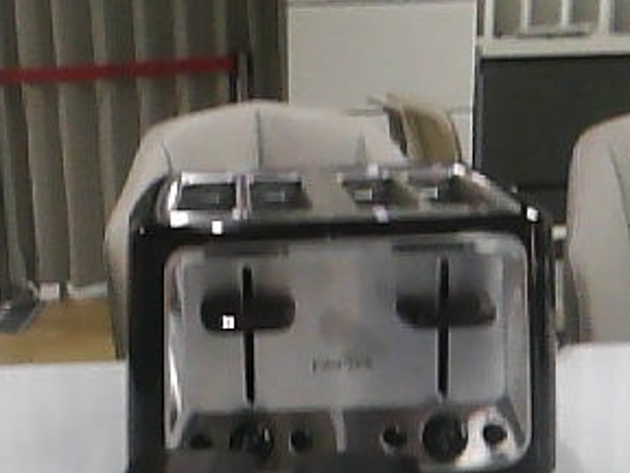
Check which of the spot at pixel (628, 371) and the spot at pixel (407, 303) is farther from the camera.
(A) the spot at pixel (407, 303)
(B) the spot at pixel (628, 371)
(B)
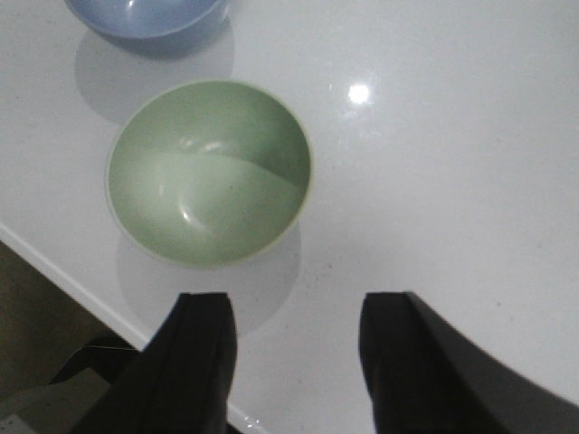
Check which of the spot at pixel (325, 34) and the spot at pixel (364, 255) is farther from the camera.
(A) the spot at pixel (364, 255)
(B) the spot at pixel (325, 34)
(B)
